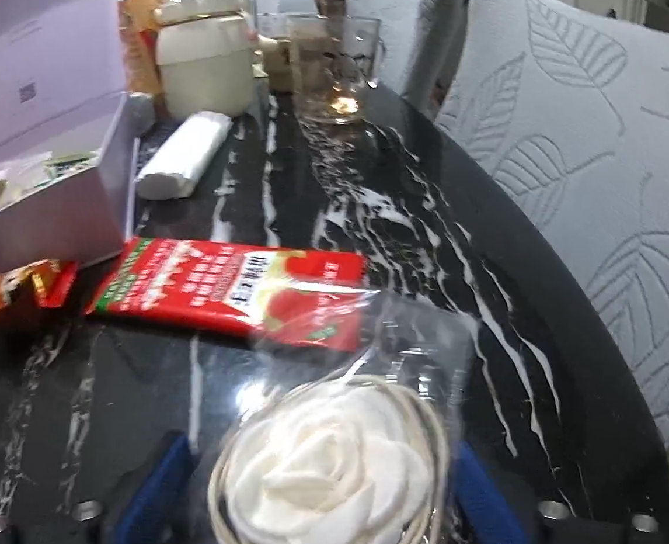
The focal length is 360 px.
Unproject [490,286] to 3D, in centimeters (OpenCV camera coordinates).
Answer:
(8.1, 0.5, 17.6)

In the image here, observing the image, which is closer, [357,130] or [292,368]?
[292,368]

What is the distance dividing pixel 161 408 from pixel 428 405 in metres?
0.099

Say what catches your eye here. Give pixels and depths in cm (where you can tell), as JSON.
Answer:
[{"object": "cream jar", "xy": [206, 61], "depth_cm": 28.4}, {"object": "glass", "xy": [340, 76]}, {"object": "bagged white fabric flower", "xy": [328, 491], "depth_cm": 8.1}, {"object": "long red sachet", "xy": [235, 289], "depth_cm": 15.2}, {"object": "black marble table", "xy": [387, 198], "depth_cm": 23.1}]

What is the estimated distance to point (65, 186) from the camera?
0.146 meters

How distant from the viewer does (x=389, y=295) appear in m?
0.166

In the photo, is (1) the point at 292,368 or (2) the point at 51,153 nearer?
(1) the point at 292,368

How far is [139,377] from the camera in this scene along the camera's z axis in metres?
0.129

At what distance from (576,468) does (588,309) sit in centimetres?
10.0

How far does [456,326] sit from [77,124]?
39.4cm

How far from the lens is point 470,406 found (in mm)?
125

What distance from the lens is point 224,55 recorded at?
0.287 metres

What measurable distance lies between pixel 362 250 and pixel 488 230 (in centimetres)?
8.8

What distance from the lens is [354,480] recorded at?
8.3cm

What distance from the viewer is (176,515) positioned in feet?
0.294

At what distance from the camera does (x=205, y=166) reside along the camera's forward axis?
0.250 m

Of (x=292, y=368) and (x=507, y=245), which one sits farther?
(x=507, y=245)

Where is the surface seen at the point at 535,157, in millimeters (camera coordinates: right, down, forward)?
(180, -110, 279)
